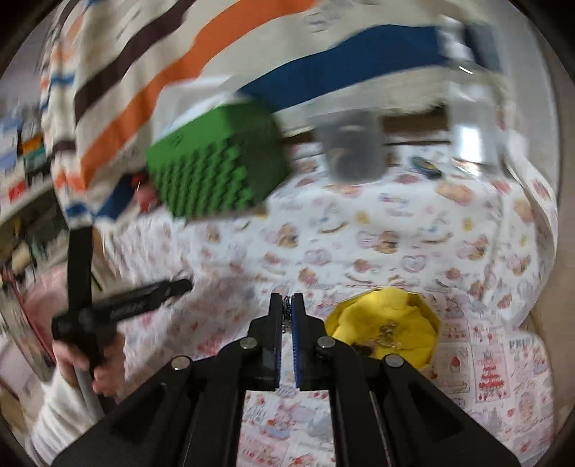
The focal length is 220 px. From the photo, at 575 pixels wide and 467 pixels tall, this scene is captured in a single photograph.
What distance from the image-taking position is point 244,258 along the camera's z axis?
1.163 feet

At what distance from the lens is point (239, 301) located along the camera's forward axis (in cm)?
33.5

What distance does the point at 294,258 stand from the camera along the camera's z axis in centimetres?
31.7

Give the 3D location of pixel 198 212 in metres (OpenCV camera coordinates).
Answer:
(-0.129, -0.045, 0.305)

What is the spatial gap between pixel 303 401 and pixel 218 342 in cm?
14.5

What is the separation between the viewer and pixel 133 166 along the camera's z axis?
0.39 meters

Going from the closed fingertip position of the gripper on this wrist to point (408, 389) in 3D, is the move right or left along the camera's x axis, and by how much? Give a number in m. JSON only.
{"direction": "right", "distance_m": 0.038}

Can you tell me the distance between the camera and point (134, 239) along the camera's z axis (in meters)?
0.48

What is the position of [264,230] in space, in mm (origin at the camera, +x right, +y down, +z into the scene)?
(-30, -16, 307)

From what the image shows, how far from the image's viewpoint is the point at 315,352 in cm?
7.7

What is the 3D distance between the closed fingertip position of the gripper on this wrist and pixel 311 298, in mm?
181

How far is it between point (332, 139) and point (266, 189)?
11.0cm

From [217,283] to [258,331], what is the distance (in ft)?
1.06

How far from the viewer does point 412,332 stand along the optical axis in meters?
0.18

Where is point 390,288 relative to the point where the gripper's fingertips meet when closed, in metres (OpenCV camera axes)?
(0.107, 0.011, 0.076)

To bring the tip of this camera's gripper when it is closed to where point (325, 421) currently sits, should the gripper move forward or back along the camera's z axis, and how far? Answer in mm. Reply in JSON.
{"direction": "forward", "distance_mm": 19}

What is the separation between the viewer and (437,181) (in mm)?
193

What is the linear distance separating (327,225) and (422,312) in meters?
0.15

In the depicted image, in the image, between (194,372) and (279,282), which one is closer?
(194,372)

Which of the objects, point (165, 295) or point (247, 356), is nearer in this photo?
point (247, 356)

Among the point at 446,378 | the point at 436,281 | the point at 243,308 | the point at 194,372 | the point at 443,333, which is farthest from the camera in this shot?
the point at 243,308

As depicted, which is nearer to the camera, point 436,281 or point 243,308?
point 436,281

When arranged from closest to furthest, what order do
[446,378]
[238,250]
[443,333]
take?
[446,378]
[443,333]
[238,250]

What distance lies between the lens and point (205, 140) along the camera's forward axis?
9.07 inches

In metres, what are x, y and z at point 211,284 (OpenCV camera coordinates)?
(-0.139, 0.080, 0.392)

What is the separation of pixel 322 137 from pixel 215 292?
0.30m

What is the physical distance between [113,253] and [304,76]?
2.359 ft
